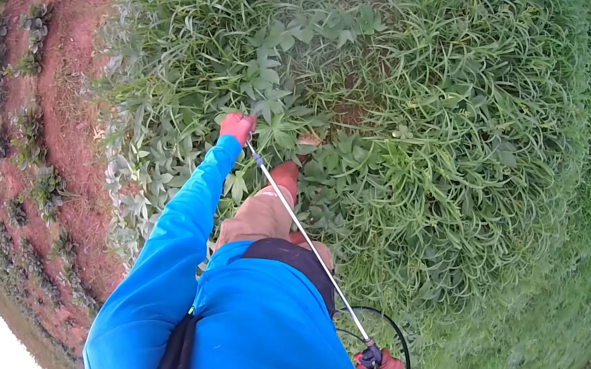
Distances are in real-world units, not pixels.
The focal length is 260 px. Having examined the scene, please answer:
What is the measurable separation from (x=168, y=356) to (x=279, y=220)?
0.50 meters

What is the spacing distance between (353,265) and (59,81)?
2227mm

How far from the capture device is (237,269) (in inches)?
18.53

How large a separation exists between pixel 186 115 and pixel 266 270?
0.65 metres

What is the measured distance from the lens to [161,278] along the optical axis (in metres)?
0.26

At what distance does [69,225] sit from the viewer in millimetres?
1577

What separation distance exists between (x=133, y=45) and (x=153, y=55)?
0.09 meters

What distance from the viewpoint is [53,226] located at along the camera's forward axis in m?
1.61

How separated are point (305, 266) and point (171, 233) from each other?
0.933ft

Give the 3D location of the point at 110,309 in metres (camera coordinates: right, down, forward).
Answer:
(-0.173, 0.121, 0.172)

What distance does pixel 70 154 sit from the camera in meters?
1.36

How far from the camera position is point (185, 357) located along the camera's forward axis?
170mm

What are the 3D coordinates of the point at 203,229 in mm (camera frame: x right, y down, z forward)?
(-162, 81, 426)

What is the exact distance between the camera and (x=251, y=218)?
0.61 metres

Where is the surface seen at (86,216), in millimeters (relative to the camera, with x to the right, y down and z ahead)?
(-1723, 267, 1574)

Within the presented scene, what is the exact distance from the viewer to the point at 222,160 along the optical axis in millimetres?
492

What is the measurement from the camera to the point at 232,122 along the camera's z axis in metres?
0.53

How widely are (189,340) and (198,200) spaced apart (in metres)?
0.28
